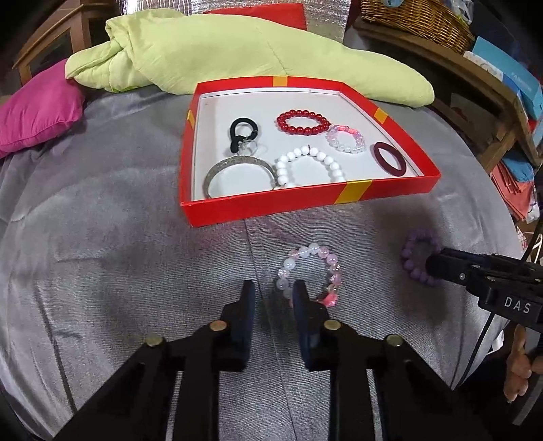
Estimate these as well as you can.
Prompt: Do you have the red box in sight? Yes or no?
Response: Yes

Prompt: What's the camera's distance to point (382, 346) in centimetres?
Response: 6.5

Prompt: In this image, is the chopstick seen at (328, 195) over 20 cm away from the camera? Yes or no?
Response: Not in the image

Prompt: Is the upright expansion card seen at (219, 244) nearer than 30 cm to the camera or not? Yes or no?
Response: No upright expansion card in this image

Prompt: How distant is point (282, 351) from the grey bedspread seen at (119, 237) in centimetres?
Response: 15.9

